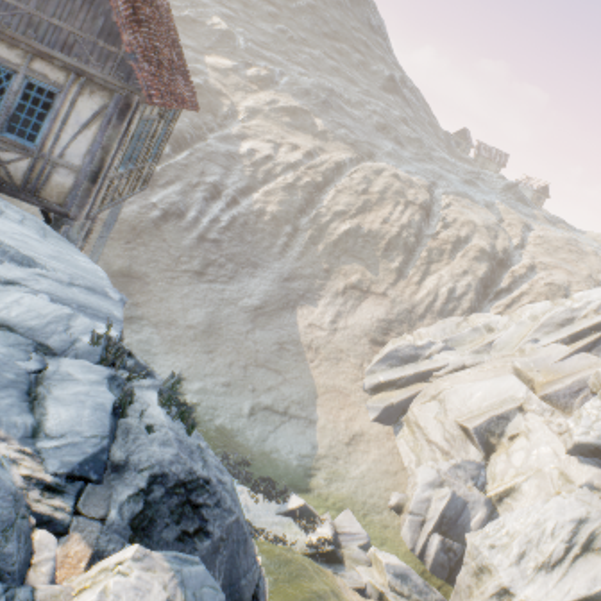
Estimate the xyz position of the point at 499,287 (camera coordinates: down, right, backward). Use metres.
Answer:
(-1.13, 15.75, -43.46)

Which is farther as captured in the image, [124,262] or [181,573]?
[124,262]

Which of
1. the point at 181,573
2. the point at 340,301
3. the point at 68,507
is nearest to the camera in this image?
the point at 181,573

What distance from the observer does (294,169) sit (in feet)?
163

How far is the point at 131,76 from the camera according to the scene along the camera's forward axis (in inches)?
478

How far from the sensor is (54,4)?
11683mm

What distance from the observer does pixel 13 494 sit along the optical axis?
500 centimetres

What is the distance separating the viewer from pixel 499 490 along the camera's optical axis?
82.4 feet

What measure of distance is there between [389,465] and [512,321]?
1496 centimetres

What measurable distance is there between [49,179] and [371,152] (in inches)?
2033

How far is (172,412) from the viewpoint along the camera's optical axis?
7.47 meters

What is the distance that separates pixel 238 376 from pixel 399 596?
527 inches

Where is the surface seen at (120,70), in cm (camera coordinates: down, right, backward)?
(-487, -369, -1211)

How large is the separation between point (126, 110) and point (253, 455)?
1745 centimetres

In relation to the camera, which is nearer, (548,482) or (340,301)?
(548,482)

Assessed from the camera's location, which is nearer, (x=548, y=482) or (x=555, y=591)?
(x=555, y=591)

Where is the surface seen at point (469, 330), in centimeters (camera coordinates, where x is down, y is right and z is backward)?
(180, 1121, -3708)

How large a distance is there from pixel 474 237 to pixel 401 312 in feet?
47.1

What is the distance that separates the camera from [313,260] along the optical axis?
41.3m

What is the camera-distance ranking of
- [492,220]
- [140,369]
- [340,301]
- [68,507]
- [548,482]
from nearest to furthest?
[68,507] < [140,369] < [548,482] < [340,301] < [492,220]

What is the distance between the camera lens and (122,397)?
7.05m

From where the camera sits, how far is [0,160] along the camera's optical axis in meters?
12.7

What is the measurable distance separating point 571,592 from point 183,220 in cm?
2950
